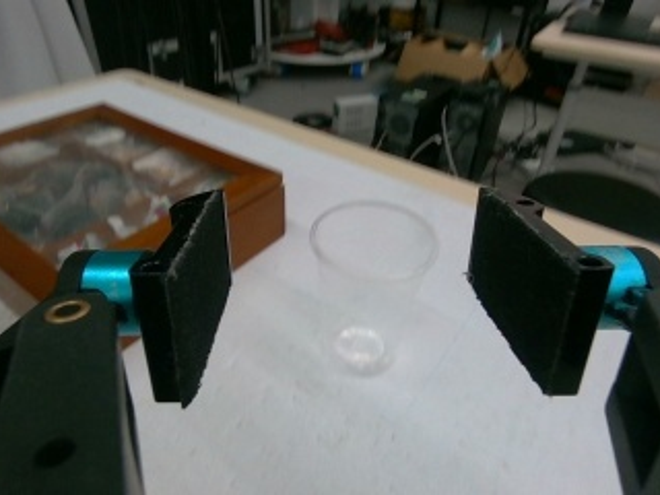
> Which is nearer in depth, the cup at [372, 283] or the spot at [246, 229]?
The cup at [372, 283] sits closer.
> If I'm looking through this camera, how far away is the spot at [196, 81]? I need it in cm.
I'd estimate 153.4cm.
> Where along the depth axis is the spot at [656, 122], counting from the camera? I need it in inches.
Around 58.8in.
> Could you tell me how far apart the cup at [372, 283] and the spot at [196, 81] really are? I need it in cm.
Looks like 151.7cm.
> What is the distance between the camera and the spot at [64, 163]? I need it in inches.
15.1in.
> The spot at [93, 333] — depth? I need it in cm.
That's 6.4cm.
